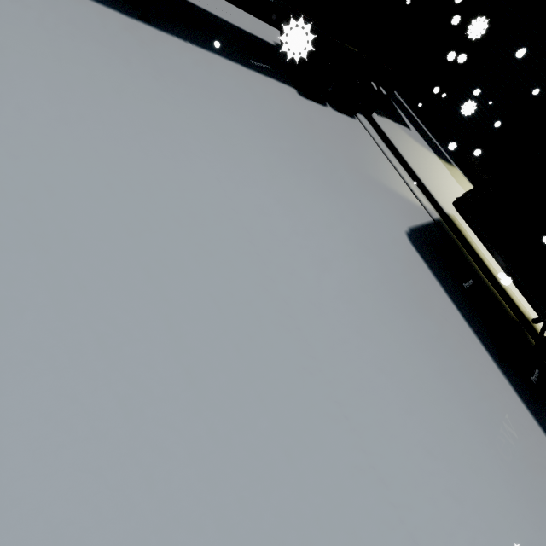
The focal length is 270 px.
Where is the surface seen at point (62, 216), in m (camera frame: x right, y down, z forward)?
(-2.37, -0.64, 3.08)

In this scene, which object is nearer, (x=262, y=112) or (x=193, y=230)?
(x=193, y=230)

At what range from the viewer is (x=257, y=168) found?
519 cm

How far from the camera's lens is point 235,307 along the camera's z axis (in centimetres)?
359

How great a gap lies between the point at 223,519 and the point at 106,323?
216 cm

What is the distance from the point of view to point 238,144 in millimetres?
5262

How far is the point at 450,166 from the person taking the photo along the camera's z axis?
418 inches

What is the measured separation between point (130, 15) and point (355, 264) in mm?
6817

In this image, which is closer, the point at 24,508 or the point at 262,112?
the point at 24,508

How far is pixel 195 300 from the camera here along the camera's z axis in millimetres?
3352

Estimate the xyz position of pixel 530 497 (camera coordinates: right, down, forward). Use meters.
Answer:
(4.27, 3.73, 4.54)

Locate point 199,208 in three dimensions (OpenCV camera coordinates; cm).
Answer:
(-110, -96, 406)

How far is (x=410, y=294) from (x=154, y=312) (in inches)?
194

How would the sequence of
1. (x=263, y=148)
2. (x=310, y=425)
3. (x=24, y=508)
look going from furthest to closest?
(x=263, y=148) → (x=310, y=425) → (x=24, y=508)

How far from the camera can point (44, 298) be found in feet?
8.67

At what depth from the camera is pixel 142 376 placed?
2727mm

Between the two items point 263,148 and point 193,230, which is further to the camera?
point 263,148

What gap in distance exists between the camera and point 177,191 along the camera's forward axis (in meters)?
4.02

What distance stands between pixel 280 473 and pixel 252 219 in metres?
3.42

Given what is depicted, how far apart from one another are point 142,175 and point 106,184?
52cm

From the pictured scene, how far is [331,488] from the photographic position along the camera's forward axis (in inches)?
121

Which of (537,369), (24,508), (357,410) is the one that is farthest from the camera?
(537,369)

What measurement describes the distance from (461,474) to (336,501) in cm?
236
